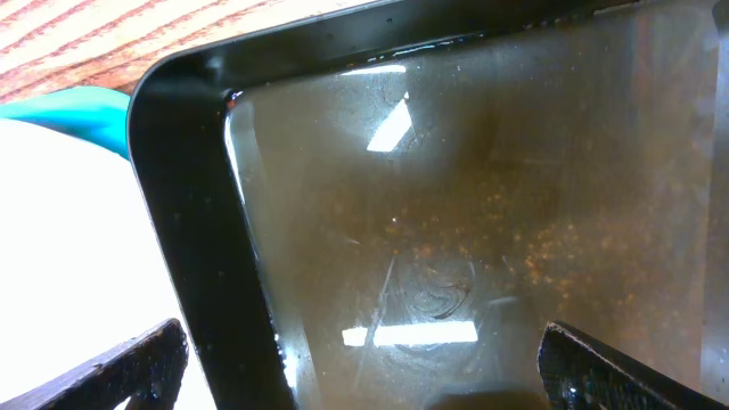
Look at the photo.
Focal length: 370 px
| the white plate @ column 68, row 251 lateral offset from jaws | left by 142 millimeters |
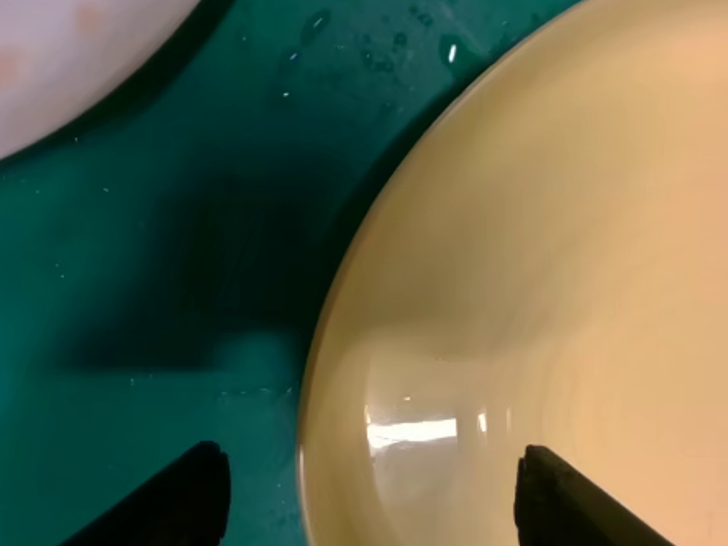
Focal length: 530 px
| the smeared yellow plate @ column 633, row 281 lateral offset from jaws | right by 59 millimeters |
